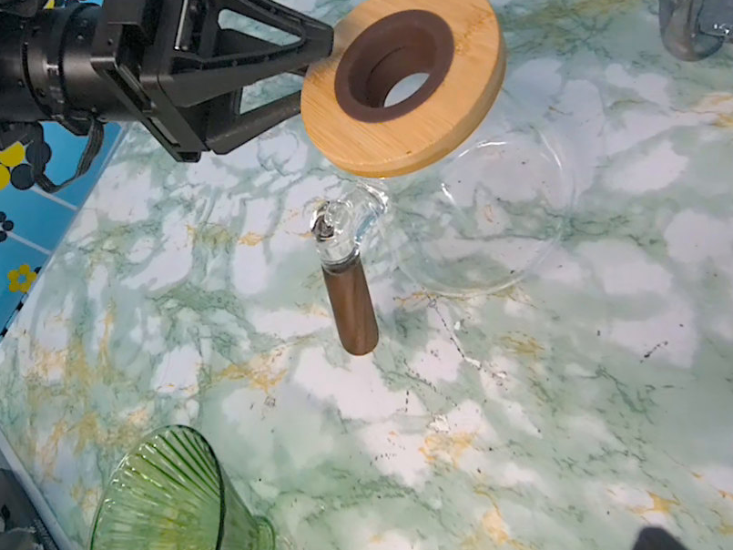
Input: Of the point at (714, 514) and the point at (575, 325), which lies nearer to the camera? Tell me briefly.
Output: The point at (714, 514) is in front.
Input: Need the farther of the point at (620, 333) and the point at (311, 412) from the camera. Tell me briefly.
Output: The point at (311, 412) is further away.
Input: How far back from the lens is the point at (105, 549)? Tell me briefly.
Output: It's about 33.6cm away.
